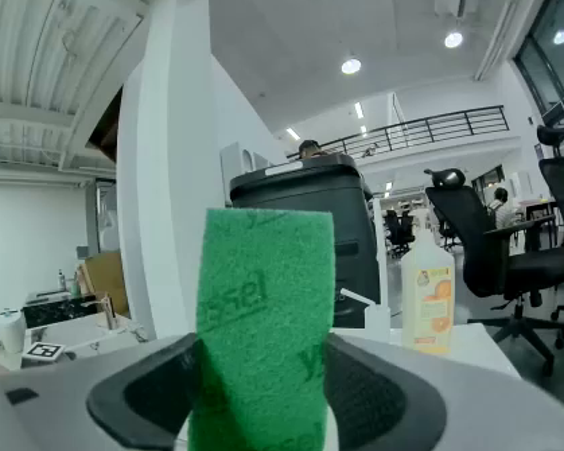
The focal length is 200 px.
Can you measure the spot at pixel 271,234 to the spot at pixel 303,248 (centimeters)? Approx. 1.6 cm.
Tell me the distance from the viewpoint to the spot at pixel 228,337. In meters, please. Approx. 0.082 m.
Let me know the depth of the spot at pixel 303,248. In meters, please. Approx. 0.094 m.
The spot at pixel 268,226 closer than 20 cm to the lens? Yes.
